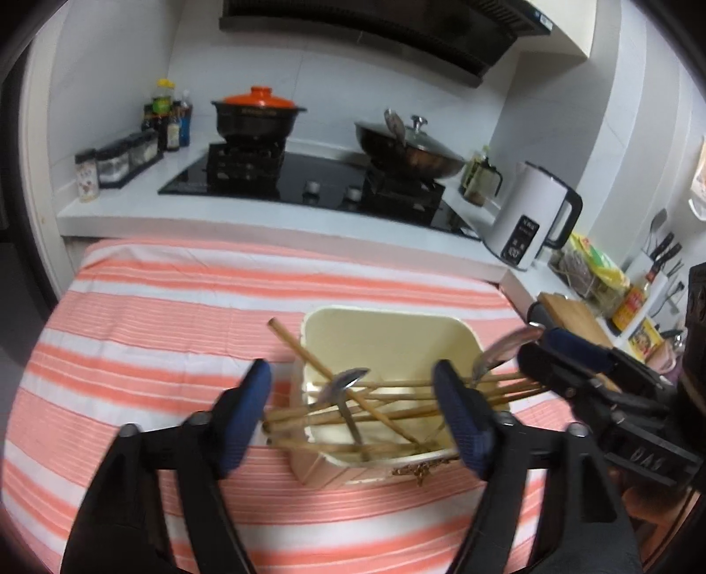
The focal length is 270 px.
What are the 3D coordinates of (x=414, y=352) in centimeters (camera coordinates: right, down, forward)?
(6.4, 6.1, 26.1)

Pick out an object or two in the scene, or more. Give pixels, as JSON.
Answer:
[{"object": "chopsticks", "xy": [377, 415]}]

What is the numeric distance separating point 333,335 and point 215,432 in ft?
0.544

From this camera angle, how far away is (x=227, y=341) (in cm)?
30.3

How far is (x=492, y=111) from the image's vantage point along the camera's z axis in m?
0.791

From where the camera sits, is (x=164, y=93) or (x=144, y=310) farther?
(x=164, y=93)

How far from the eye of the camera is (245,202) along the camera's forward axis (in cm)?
47.0

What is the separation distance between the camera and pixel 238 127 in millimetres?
508

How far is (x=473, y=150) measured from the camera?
2.971ft

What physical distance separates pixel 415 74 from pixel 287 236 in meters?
0.783

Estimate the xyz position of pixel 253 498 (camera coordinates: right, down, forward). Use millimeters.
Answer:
(-87, 186, 181)

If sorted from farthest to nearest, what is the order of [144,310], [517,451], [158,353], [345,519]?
[144,310] > [158,353] > [345,519] > [517,451]

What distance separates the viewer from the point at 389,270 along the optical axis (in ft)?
1.597

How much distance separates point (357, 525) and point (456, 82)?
3.857 feet

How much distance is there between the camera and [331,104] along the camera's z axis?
76.1 cm

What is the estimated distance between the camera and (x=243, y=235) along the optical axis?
0.418 metres

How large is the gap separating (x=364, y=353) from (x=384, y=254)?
0.873 ft

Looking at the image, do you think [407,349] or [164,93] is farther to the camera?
[164,93]
